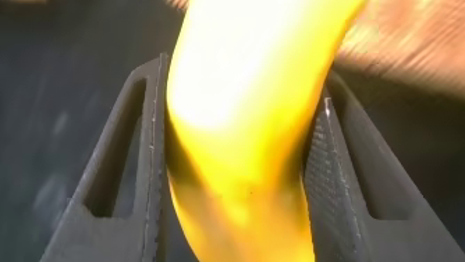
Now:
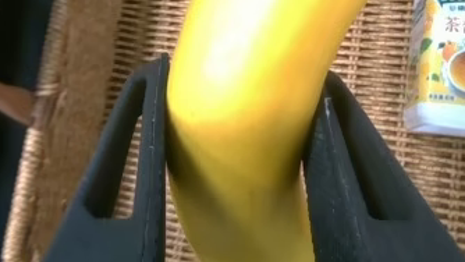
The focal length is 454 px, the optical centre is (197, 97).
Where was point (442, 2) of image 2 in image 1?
out of view
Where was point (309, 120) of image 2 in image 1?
on the gripper
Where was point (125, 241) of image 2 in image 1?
on the gripper
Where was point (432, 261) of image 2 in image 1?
on the gripper
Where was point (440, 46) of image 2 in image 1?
out of view
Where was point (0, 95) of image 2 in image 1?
out of view
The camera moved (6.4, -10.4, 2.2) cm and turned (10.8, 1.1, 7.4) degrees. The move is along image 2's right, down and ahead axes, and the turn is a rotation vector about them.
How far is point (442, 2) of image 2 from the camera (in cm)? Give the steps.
In image 1: out of view, so can't triangulate
Depth: about 20.5 cm
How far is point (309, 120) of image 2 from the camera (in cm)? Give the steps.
In image 1: it moves with the camera, so can't triangulate
Depth: about 10.6 cm
